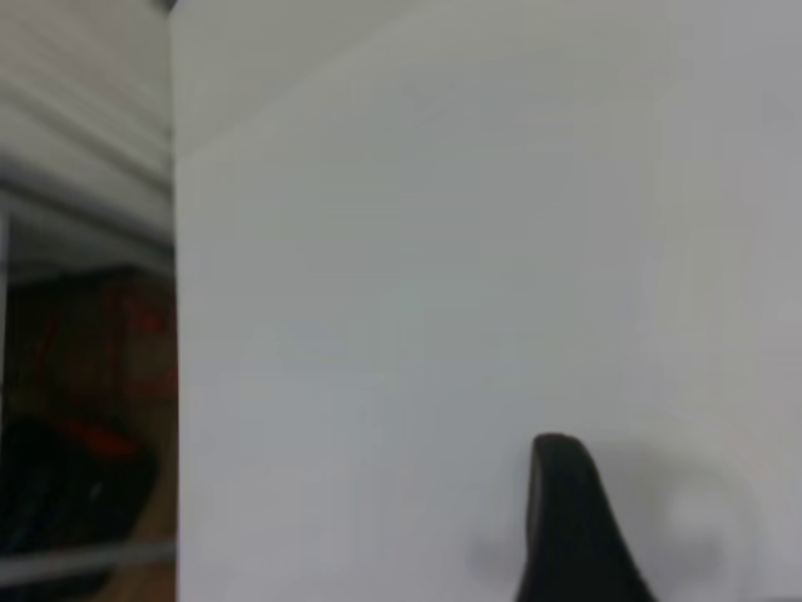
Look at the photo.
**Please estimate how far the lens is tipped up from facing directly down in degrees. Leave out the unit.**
22

